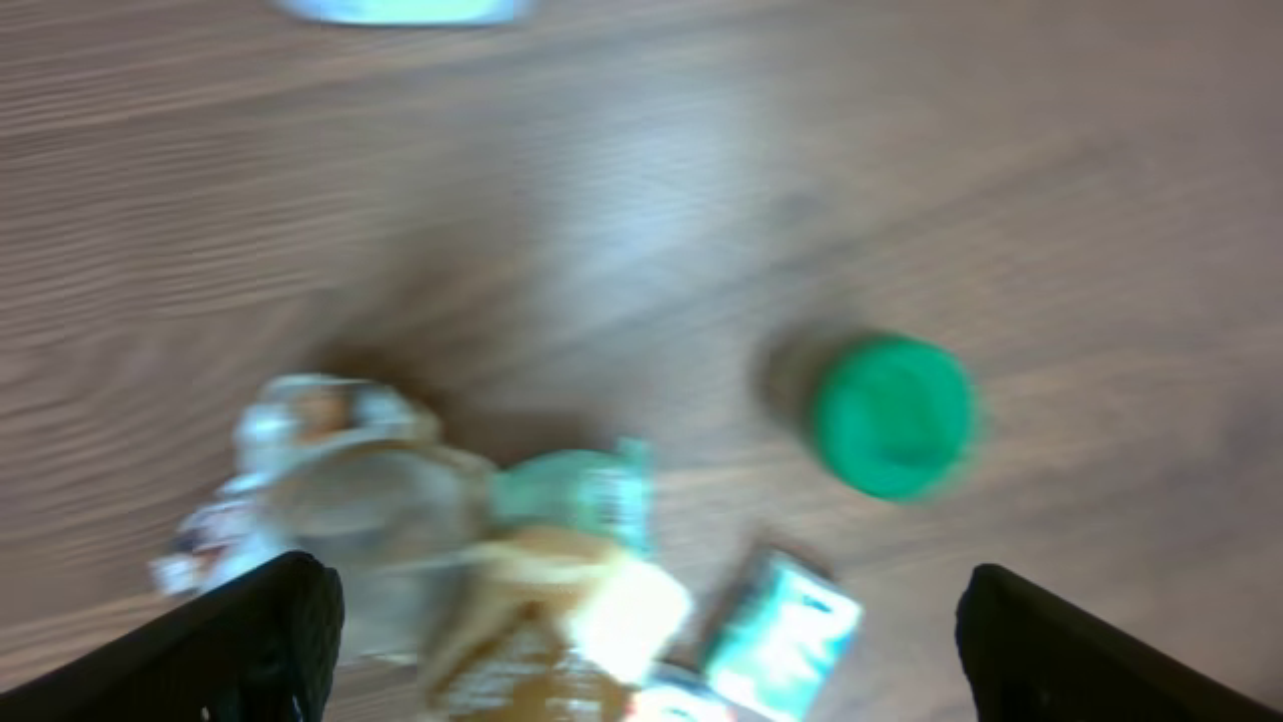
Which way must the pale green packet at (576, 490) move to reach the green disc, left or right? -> Right
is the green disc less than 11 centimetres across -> Yes
